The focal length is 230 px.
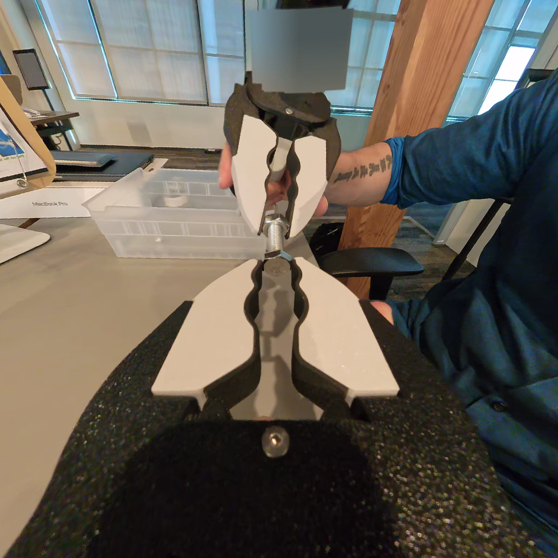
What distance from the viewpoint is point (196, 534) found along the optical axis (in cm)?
3.8

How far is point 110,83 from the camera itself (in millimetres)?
3904

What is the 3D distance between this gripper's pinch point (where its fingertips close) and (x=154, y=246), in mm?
340

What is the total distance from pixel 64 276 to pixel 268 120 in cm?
40.3

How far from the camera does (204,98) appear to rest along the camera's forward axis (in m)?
4.141

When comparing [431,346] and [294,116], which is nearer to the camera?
[294,116]

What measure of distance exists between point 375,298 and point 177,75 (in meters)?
5.190

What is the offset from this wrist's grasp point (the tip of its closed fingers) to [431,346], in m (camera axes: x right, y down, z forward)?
(0.255, 0.123, 0.247)

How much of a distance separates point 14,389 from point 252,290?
31.0 cm

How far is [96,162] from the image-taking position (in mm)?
531

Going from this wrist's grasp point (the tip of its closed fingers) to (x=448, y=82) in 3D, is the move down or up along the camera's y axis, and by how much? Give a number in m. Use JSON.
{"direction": "up", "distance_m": 0.565}

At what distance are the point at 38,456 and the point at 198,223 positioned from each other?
0.306m

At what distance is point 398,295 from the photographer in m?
1.524

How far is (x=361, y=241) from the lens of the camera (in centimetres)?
98.0

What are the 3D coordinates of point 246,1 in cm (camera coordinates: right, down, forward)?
(-47.1, -408.0, 343.6)

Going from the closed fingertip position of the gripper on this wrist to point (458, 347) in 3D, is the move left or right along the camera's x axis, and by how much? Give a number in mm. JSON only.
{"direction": "right", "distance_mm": 262}

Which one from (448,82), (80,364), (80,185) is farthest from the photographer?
(448,82)

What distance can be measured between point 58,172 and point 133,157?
18.1 centimetres

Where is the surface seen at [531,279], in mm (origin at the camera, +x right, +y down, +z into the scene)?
(307, 1, 285)

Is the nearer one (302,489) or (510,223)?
(302,489)

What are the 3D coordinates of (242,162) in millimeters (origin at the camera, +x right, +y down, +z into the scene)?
(-25, -79, 159)

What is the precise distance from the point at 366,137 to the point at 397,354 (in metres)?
1.024

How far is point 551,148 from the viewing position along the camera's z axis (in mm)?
277

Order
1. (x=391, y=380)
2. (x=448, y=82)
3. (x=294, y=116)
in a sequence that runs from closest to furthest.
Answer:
(x=391, y=380) < (x=294, y=116) < (x=448, y=82)

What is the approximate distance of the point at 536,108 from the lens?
28.7cm

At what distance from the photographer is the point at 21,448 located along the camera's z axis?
0.657 feet

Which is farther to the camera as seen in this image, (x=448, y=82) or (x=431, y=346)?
(x=448, y=82)
